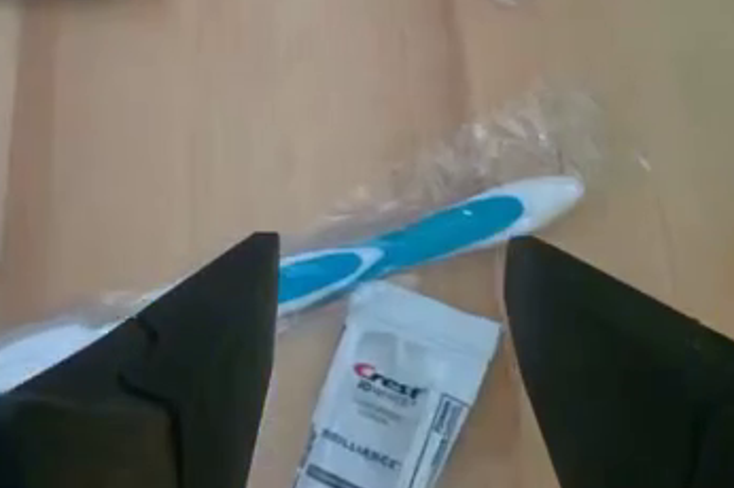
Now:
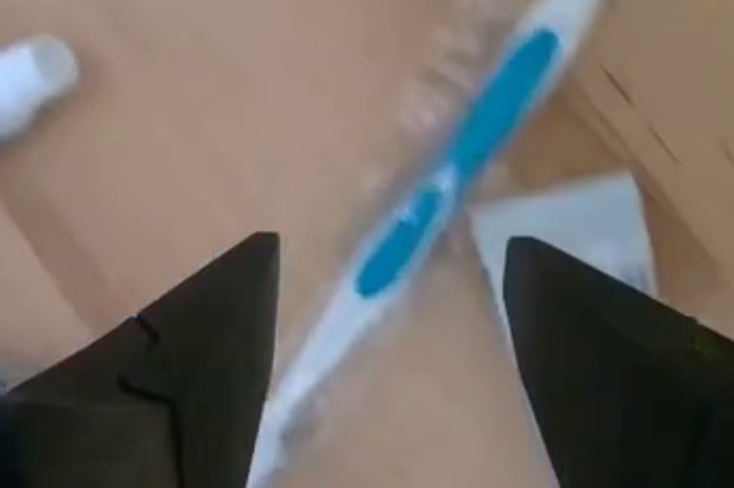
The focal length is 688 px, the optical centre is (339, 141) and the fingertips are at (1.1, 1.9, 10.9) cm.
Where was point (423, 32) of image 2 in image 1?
[424, 138]
